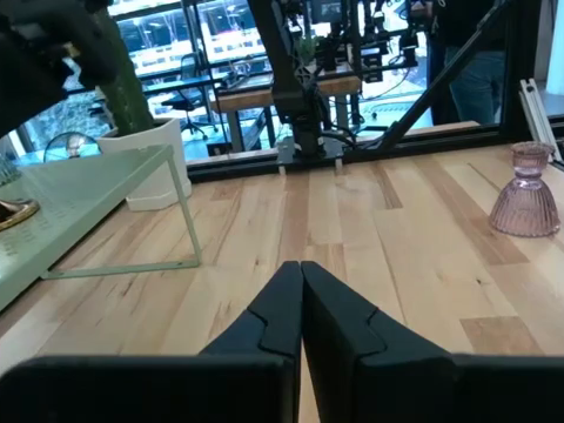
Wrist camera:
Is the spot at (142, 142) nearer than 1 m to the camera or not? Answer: Yes.
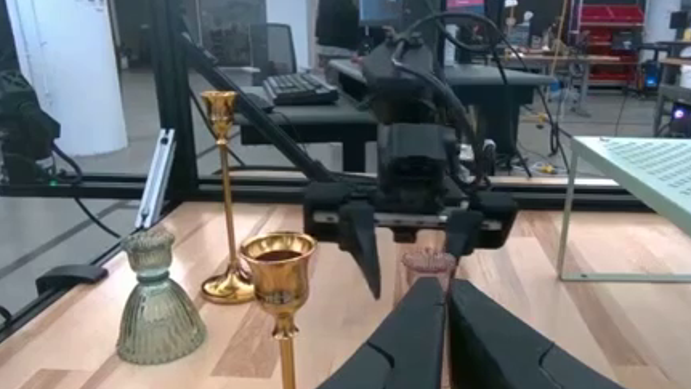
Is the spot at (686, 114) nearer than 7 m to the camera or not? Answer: Yes.
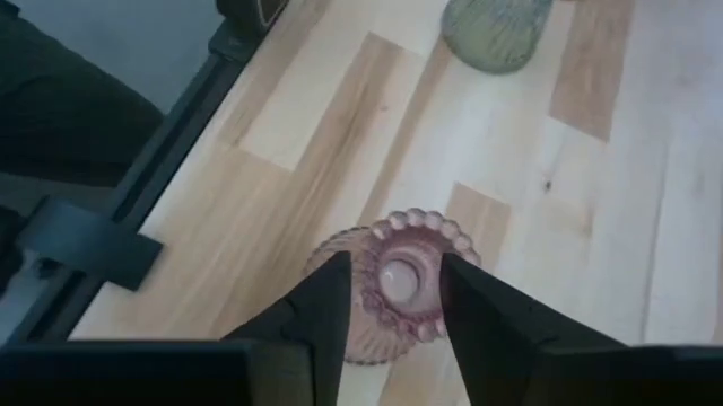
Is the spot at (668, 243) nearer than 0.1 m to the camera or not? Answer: No.
